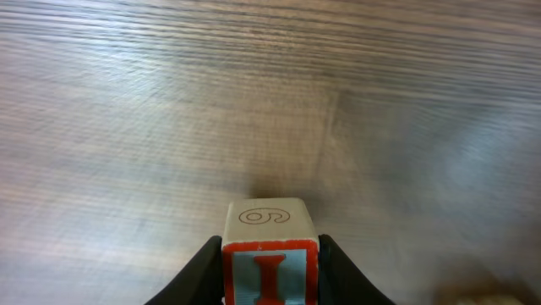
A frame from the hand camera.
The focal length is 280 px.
closer one (pixel x=307, y=280, pixel x=310, y=139): Pixel x=307, y=280.
distance between pixel x=251, y=170 and pixel x=421, y=47: 8.8 cm.
pixel x=421, y=47 range from camera: 11.3 cm.
depth of pixel x=335, y=61: 11.3 cm.
